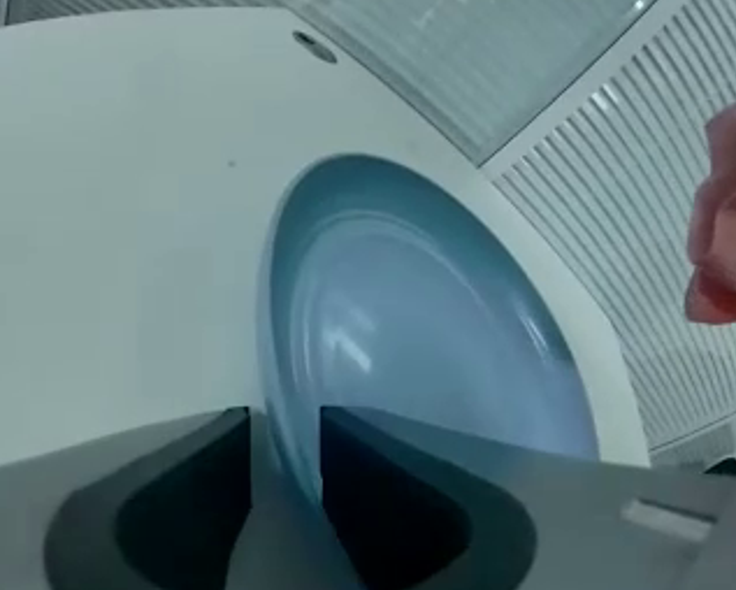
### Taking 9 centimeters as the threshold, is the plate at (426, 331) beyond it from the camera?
Yes.

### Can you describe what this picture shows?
A gripper with dark jaws is at the edge of a round, shallow blue dish on a white surface, with ribbed panels behind it and something pinkish-red at the right edge.

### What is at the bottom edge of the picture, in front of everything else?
The gripper's jaws

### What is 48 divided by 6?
It's 8

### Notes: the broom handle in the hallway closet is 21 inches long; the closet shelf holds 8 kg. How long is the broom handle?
The broom handle is 21 inches long.

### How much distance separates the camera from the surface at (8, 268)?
7.5 centimeters.

